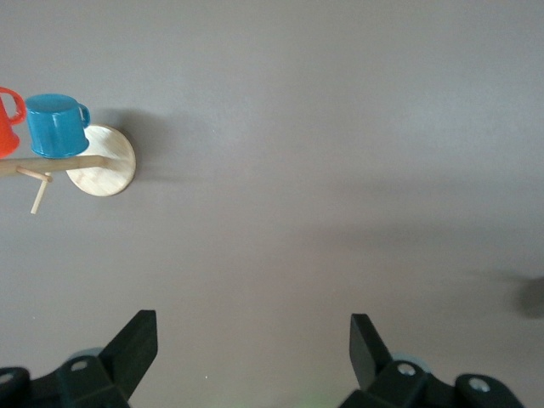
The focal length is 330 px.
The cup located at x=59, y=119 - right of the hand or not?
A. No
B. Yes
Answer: A
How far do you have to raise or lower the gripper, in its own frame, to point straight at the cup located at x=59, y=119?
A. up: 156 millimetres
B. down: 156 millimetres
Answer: A
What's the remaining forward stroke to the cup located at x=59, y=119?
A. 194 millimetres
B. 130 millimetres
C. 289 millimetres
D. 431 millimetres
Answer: C
